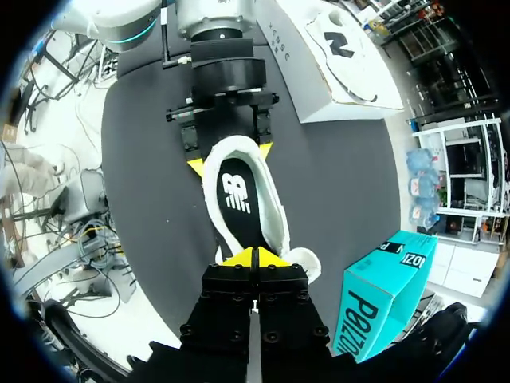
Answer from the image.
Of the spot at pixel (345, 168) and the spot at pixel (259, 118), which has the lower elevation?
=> spot at pixel (345, 168)
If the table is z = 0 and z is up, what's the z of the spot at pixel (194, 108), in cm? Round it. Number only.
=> 8
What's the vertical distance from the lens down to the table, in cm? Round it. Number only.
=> 27
